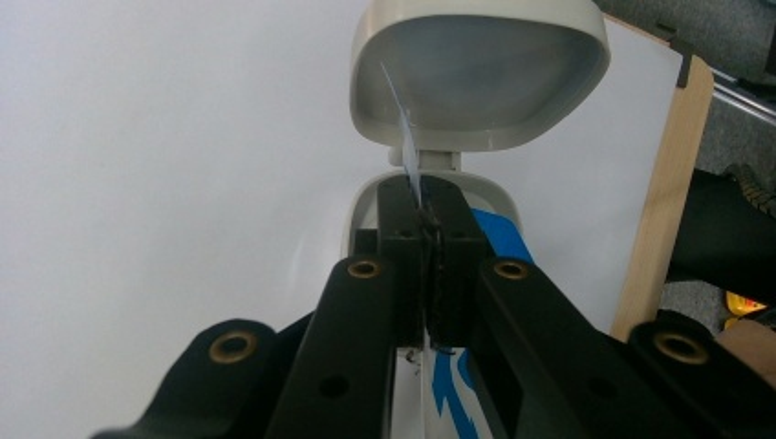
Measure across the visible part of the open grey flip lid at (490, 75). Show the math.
Physical size ≈ 7.1 cm
Opposite edges: (352, 75), (601, 75)
Size in the image = 601 − 352 = 249 px
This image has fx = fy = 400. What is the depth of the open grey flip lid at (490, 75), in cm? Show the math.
Depth = focal length × physical size ÷ size in the image = 400 × 7.1 ÷ 249 = 11.4 cm
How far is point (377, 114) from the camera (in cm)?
14.6
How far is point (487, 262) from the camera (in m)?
0.08
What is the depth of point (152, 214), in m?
0.25
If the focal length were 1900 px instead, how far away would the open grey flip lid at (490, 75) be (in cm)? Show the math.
Depth = focal length × physical size ÷ size in the image = 1900 × 7.1 ÷ 249 = 54.2 cm
